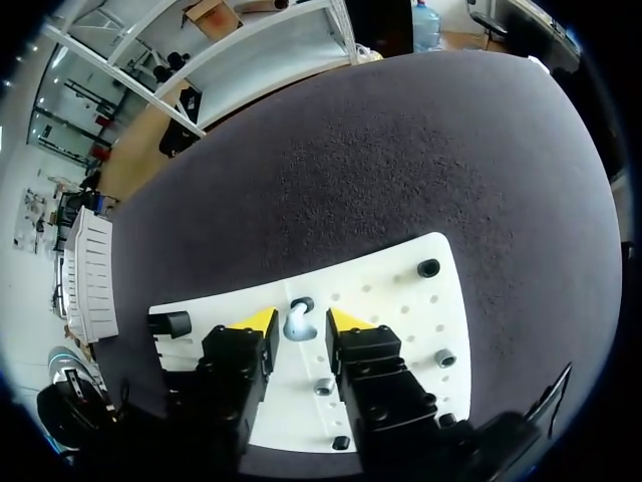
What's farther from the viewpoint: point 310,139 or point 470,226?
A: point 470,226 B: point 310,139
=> B
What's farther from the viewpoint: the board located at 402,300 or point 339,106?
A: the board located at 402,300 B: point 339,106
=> B
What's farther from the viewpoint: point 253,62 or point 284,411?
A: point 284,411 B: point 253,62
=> B
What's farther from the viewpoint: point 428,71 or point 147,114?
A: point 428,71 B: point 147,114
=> B
